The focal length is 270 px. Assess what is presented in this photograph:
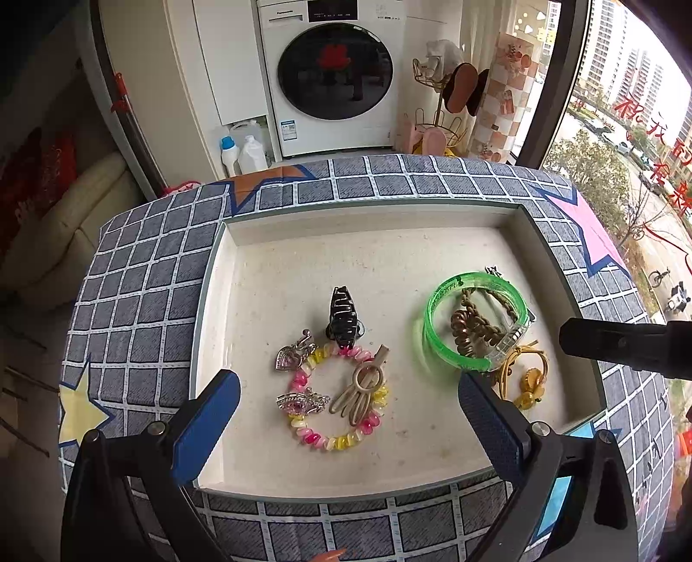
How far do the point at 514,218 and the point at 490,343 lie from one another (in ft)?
0.508

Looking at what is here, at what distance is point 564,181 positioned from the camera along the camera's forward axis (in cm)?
30.9

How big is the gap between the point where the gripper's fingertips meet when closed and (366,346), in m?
0.056

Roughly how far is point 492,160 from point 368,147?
65.7 centimetres

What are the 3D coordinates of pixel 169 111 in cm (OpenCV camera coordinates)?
(-62.9, -64.8, 60.7)

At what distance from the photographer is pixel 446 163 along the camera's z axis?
11.75 inches

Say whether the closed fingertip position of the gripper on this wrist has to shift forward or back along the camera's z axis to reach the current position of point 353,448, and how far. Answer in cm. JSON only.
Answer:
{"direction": "forward", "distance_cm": 1.9}

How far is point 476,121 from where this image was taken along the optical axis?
76.8cm

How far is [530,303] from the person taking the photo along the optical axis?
19.9 cm

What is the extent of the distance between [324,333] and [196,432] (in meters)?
0.127

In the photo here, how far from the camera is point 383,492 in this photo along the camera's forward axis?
0.367 ft

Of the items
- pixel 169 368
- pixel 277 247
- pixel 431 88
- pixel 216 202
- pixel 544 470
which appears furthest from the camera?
pixel 431 88

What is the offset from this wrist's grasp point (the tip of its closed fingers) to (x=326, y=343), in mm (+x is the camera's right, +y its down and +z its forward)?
(-15, -2, 48)

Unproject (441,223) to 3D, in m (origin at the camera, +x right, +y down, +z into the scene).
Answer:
(0.089, -0.070, 0.239)

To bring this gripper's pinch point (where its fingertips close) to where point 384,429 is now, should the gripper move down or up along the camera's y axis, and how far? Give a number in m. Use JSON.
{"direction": "down", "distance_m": 0.052}

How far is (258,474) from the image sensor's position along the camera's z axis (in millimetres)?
141

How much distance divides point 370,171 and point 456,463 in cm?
30.2

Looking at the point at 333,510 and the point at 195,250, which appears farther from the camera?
the point at 195,250

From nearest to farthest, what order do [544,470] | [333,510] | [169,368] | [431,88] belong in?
[544,470]
[333,510]
[169,368]
[431,88]

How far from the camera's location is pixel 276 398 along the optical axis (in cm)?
16.8

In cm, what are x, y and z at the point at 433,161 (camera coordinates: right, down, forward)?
(10.8, -17.0, 29.7)

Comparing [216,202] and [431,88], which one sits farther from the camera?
[431,88]

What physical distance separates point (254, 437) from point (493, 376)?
0.553 ft

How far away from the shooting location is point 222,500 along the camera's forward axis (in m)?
0.130

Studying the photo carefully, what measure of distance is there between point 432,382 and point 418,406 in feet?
0.063

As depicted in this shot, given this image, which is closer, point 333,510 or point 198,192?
point 333,510

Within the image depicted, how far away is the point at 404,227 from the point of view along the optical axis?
0.790 ft
